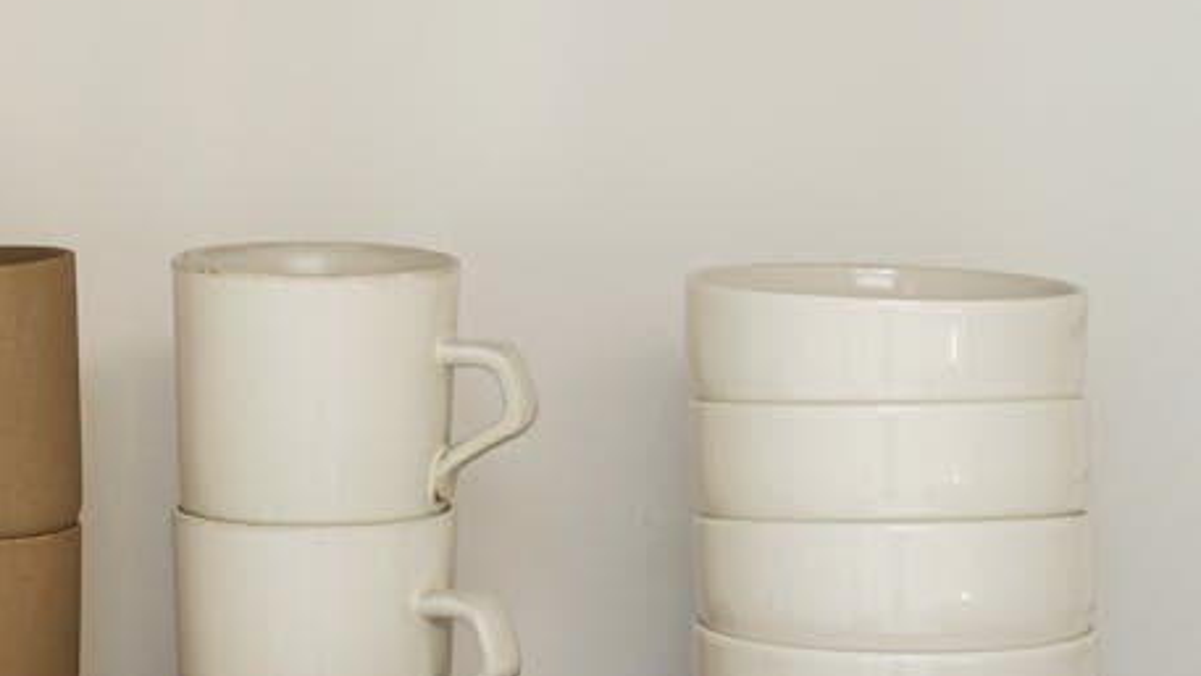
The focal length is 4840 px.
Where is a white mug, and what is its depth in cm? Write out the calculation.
Location: (327, 380)
Edges: (180, 372), (532, 393)
Size in pixels = sqrt((532 - 180)^2 + (393 - 372)^2) = 353 px
Real size: about 10.9 cm
Distance from the camera = focal length * real size / size in pixels = 4840 * 10.9 / 353 = 149.5 cm
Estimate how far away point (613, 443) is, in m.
1.66
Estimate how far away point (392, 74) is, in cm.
166.5
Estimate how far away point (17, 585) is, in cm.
148.0
